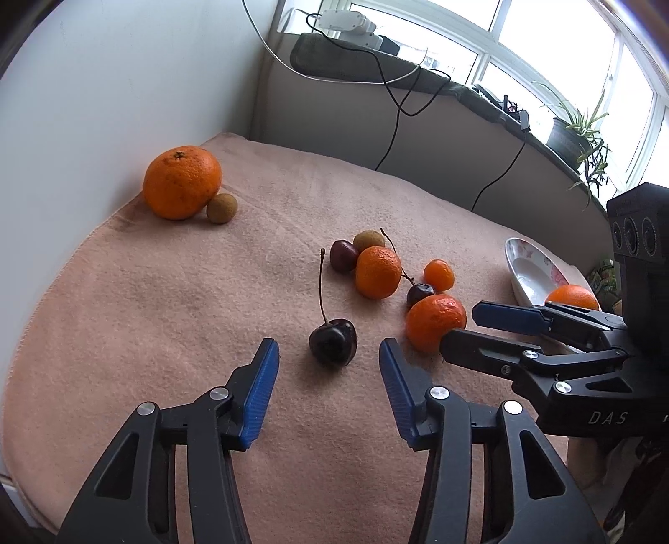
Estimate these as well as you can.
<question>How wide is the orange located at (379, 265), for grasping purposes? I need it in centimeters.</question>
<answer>3.2 cm</answer>
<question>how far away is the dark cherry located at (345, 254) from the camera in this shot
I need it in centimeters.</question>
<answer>18.8 cm</answer>
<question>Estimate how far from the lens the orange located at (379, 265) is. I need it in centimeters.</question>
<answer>17.0 cm</answer>
